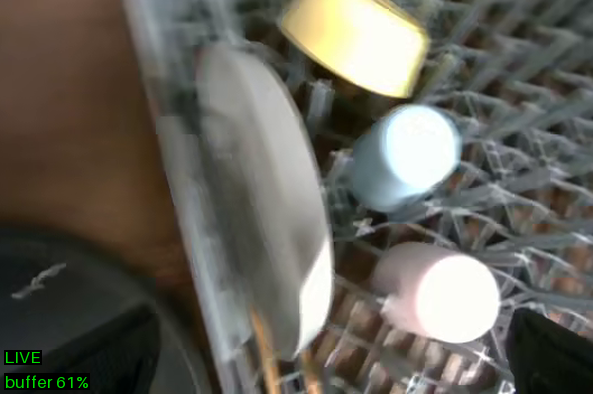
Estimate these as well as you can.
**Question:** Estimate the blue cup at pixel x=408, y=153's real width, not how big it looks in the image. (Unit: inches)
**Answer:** ~2.4 inches.

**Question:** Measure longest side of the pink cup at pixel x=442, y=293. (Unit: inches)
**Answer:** ~4.0 inches.

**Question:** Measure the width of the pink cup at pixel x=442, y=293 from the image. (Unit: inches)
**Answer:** ~2.4 inches.

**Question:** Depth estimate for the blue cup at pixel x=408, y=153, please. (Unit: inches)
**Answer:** ~9.6 inches.

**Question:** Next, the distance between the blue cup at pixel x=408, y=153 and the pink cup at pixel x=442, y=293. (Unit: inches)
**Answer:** ~3.7 inches.

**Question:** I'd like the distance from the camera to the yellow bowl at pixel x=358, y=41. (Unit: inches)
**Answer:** ~9.9 inches.

